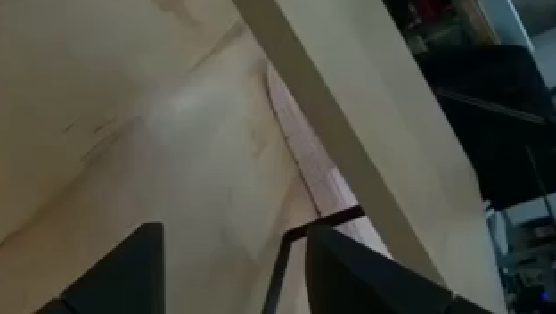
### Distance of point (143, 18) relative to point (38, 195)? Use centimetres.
18.8 cm

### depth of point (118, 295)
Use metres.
0.073 m

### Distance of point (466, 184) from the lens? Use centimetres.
32.5 cm

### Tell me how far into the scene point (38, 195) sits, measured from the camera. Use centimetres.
25.1 cm

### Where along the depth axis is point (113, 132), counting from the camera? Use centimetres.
31.8 cm

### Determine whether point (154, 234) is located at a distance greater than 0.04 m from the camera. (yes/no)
yes

